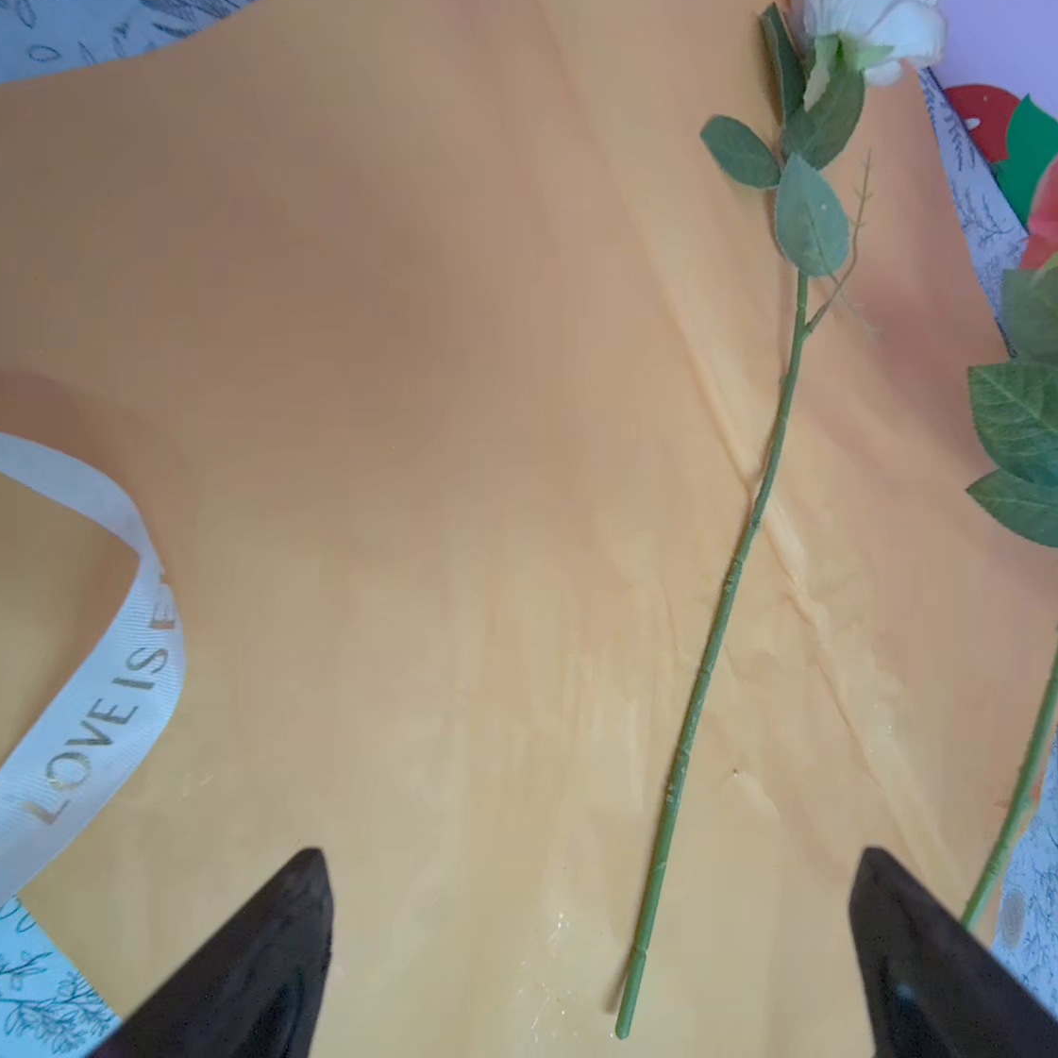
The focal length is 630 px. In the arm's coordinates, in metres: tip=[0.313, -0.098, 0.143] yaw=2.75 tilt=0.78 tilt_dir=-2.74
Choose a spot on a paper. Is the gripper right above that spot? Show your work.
Paper: pixel (360, 265)
Spot straight below the gripper: (352, 709)
Error right in the picture ~ -0.002 m
Error up in the picture ~ 0.134 m
Picture right, in the arm's axes = (cos(yaw), sin(yaw)) = (cos(2.75), sin(2.75)) = (-0.924, 0.382)
Picture up, in the arm's axes = (-sin(yaw), cos(yaw)) = (-0.382, -0.924)
Move = error right * picture right + error up * picture up = -0.002 * (-0.924, 0.382) + 0.134 * (-0.382, -0.924) = (-0.049, -0.125) m
Goal = tip + move = (0.313, -0.098) + (-0.049, -0.125) = (0.264, -0.223) m
Distance to move = sqrt((-0.049)**2 + (-0.125)**2) = 0.134 m
Lined up (within 0.02 m)? 0.134 >= 0.02, so no
